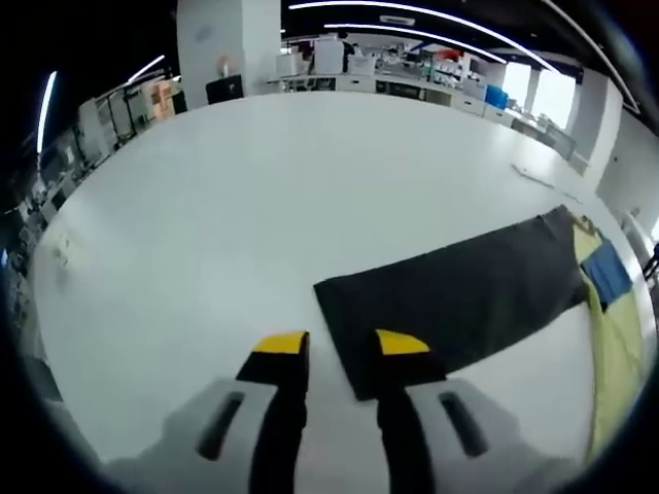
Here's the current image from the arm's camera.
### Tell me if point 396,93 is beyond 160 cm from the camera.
yes

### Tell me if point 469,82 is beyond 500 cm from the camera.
no

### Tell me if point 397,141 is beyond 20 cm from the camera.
yes

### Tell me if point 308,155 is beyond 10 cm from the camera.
yes

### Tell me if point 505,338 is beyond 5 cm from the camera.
yes

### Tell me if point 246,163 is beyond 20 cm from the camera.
yes

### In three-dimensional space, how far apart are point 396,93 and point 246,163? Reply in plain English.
roughly 308.2 cm

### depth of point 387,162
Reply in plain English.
Maybe 29.4 cm.

